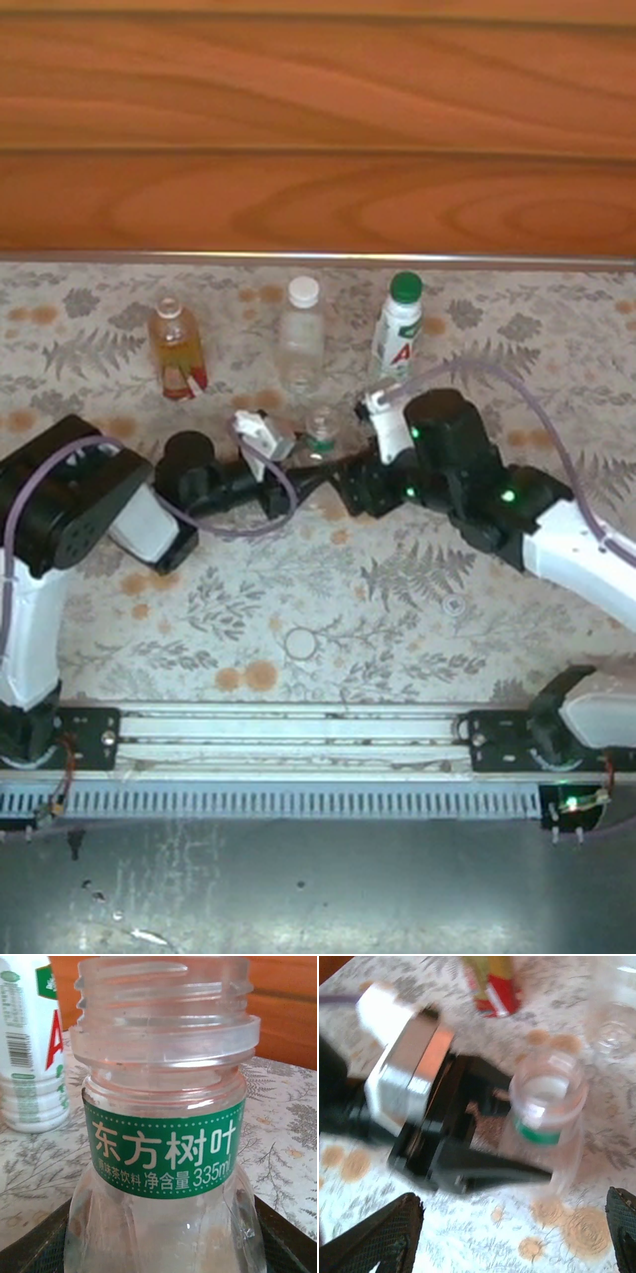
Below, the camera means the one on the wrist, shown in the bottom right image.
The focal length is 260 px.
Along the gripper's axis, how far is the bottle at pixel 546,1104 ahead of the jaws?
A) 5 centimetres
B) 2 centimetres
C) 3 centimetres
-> A
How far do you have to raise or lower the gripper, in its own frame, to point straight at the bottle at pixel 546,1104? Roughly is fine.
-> 2 centimetres up
